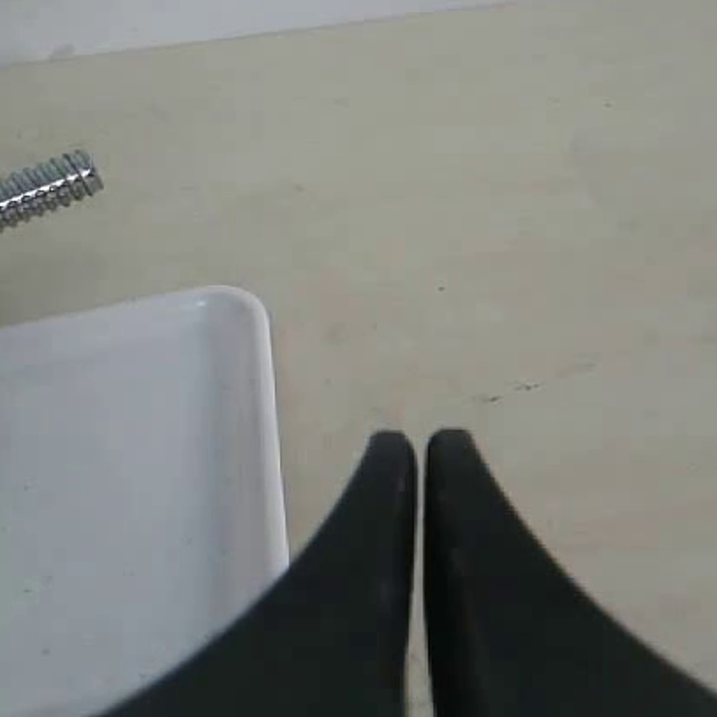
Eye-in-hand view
Prompt: Does the bar @ (2, 201) appear on the left or right relative to the tool tip?
Response: Left.

Prompt: How far must the fingertips go to be at the tray @ (134, 400)? Round it.
Response: 28 centimeters.

Prompt: Quick check: fingertips to the bar @ (2, 201), along the approach axis, how far? Round it.
Response: 27 centimeters.

